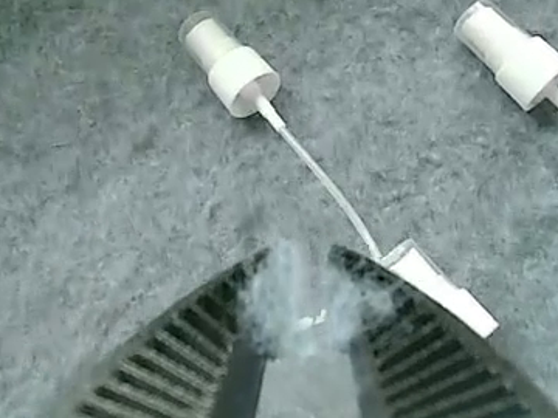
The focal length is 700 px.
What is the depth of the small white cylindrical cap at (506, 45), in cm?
25.7
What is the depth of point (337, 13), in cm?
28.4
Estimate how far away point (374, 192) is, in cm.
26.0
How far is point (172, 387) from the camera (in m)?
0.095
